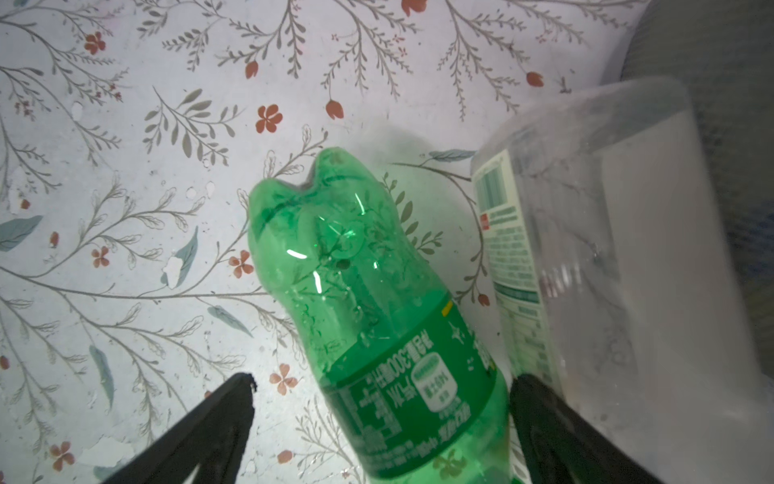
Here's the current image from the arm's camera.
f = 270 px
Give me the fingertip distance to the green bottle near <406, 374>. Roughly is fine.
Close to 2 centimetres.
